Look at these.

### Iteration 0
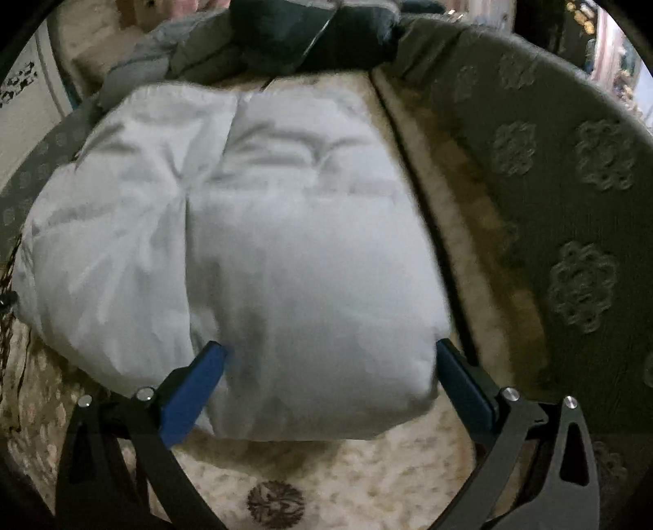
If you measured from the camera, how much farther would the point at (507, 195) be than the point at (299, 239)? About 10.7 cm.

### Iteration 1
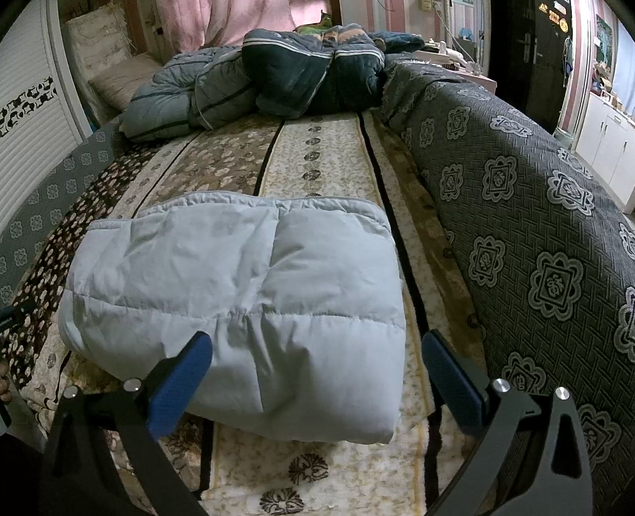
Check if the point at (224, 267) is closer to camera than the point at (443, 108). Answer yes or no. Yes.
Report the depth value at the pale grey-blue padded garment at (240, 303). About 22.5 cm from the camera.
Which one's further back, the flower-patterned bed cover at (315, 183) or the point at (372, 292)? The flower-patterned bed cover at (315, 183) is farther.
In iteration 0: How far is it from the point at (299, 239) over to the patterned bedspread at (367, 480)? They're about 17.4 cm apart.
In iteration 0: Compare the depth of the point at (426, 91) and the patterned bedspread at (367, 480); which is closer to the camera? The patterned bedspread at (367, 480).
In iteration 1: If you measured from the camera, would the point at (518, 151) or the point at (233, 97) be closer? I'd say the point at (518, 151).
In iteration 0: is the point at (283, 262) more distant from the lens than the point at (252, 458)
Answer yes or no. No.
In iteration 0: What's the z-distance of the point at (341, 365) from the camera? 9.7 cm or so.
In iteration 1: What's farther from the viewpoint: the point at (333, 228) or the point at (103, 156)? I think the point at (103, 156).
